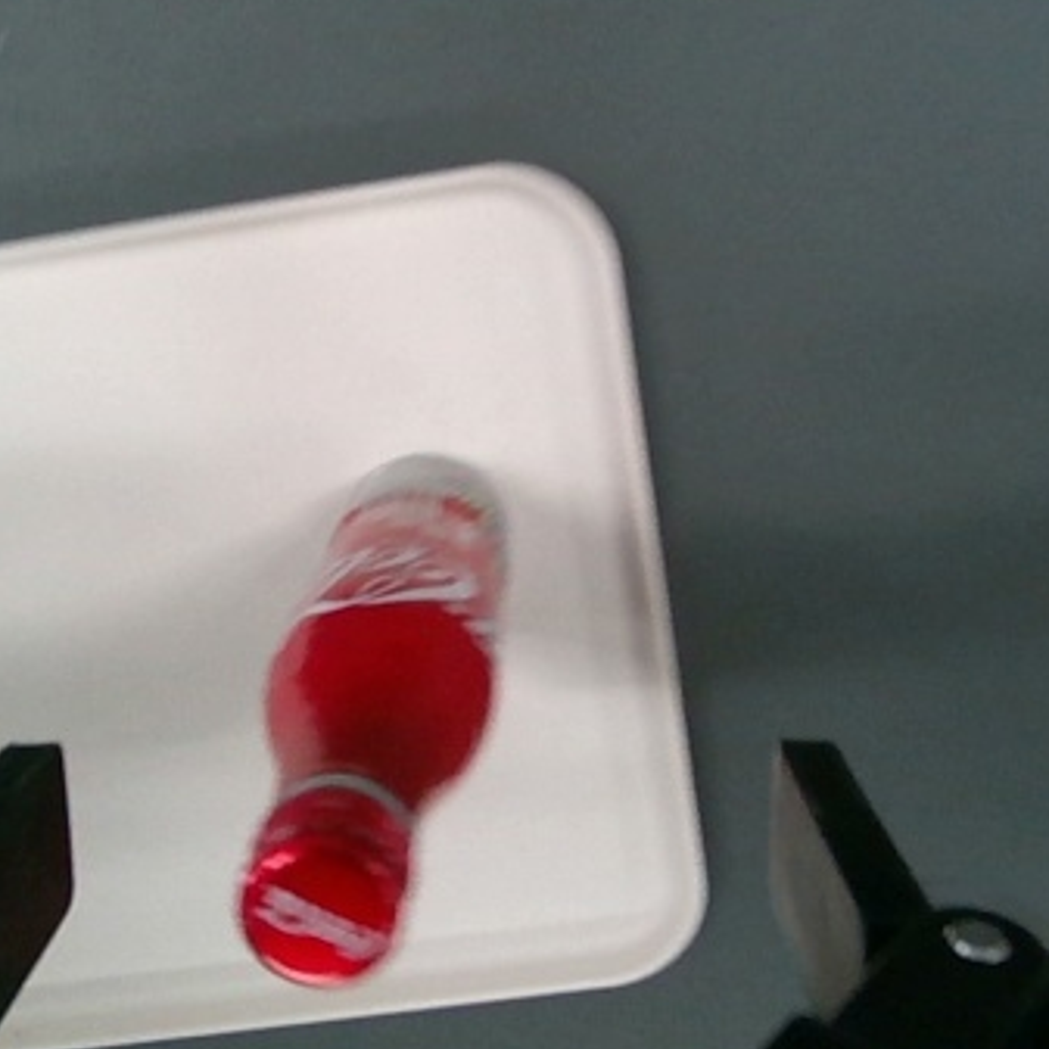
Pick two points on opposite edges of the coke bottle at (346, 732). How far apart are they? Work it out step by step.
Actual size ≈ 4.5 cm
Edges: (267, 722), (477, 749)
Apparent size = √((477 − 267)² + (749 − 722)²) = 212 px
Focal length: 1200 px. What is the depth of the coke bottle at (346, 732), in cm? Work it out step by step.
Depth = focal length × actual size / apparent size = 1200 × 4.5 / 212 = 25.5 cm
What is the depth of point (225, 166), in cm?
35.5
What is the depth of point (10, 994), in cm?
12.4
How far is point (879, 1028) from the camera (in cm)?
8.1
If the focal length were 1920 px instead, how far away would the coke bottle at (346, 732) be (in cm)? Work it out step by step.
Depth = focal length × actual size / apparent size = 1920 × 4.5 / 212 = 40.8 cm
